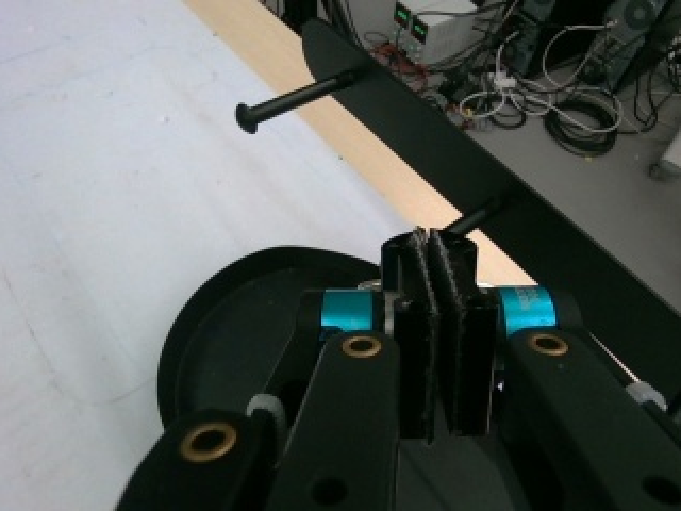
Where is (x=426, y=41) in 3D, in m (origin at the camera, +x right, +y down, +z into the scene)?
(0.266, -0.657, 1.397)

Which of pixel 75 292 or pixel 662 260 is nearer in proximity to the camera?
pixel 75 292

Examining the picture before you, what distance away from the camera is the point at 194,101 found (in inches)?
16.17

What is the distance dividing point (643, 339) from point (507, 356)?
0.062m

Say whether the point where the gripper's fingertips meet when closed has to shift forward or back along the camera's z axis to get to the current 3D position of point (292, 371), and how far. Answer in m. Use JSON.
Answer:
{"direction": "back", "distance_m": 0.032}

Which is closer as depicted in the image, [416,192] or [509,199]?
[509,199]

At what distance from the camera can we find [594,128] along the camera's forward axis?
1391 mm

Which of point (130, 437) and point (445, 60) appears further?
point (445, 60)

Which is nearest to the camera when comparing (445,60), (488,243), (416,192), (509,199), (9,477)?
(509,199)

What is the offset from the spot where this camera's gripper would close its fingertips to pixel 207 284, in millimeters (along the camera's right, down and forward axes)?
(-96, 11, 172)

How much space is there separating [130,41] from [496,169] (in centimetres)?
44.4

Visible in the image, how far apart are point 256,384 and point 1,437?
138 mm

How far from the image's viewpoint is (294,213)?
350 mm

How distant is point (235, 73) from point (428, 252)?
0.383 metres

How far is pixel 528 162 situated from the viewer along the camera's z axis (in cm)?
134.9

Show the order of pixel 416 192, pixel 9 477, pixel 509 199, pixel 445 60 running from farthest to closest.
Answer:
pixel 445 60
pixel 416 192
pixel 9 477
pixel 509 199

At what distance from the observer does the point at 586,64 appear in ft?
4.772

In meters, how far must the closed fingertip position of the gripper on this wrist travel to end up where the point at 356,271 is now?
0.189

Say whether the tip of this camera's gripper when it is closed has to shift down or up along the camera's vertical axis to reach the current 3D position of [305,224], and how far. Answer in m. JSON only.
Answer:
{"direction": "up", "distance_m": 0.029}

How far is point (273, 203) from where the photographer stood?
35.5 cm

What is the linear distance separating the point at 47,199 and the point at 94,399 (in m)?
0.161

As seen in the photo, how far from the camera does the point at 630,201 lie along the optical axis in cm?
128.5

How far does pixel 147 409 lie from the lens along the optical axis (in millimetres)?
275

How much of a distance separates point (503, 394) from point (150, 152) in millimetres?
366

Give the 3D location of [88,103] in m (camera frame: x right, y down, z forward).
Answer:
(-0.211, -0.128, 0.405)

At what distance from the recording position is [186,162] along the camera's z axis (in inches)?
14.70

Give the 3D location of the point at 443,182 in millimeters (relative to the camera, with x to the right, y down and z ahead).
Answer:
(32, -22, 140)
